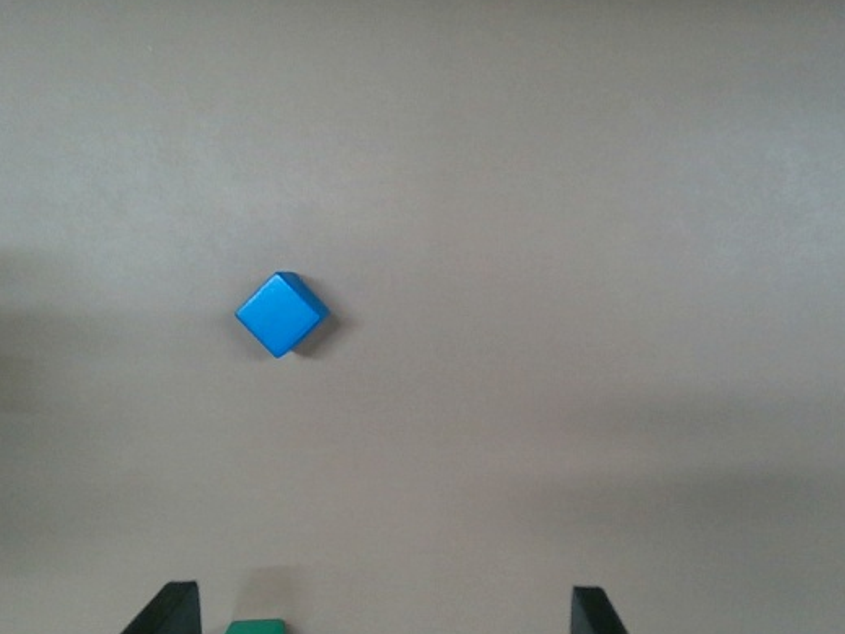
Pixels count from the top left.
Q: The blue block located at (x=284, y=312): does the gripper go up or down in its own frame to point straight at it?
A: up
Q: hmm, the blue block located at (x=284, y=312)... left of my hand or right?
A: left
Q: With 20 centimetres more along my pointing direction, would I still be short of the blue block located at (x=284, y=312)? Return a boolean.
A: true
